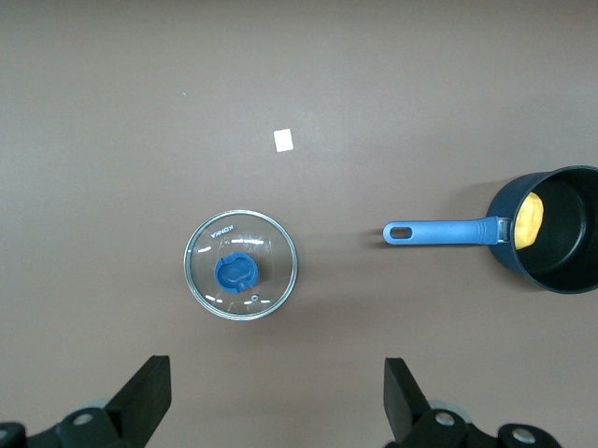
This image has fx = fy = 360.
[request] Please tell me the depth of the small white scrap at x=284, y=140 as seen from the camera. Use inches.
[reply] 21.2 in, roughly.
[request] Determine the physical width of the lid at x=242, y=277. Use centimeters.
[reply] Somewhere near 17.1 cm.
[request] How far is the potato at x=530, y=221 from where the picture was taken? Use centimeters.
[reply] That's 50.5 cm.
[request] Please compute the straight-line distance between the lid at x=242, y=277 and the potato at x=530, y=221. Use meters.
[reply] Just about 0.412 m.
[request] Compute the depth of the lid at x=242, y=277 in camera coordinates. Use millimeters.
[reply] The camera is 505 mm from the lid at x=242, y=277.
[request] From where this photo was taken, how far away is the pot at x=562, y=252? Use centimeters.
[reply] It's 54.4 cm away.
